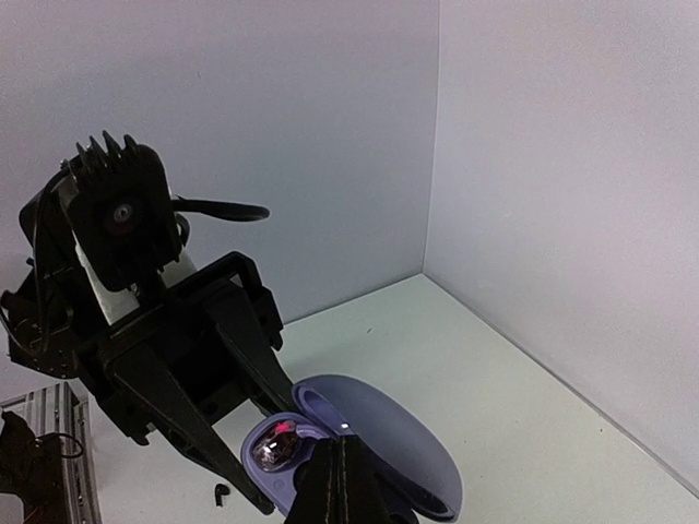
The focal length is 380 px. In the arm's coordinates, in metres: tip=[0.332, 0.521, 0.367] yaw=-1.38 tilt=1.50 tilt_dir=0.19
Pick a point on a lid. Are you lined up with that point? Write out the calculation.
Lid: pixel (416, 464)
Going straight down, the gripper lands: below the image
Offset right in the image ≈ 0.021 m
Offset up in the image ≈ -0.003 m
Image right, in the arm's axes = (cos(yaw), sin(yaw)) = (cos(-1.38), sin(-1.38)) = (0.190, -0.982)
Image up, in the arm's axes = (-sin(yaw), cos(yaw)) = (0.982, 0.190)
Move = offset right · image right + offset up · image up = 0.021 · (0.190, -0.982) + (-0.003) · (0.982, 0.190) = (0.001, -0.021) m
Goal = tip + move = (0.332, 0.521) + (0.001, -0.021) = (0.333, 0.500) m
Distance to move = √(0.001² + (-0.021)²) = 0.021 m
Lined up (within 0.02 m)? 0.021 ≥ 0.02, so no
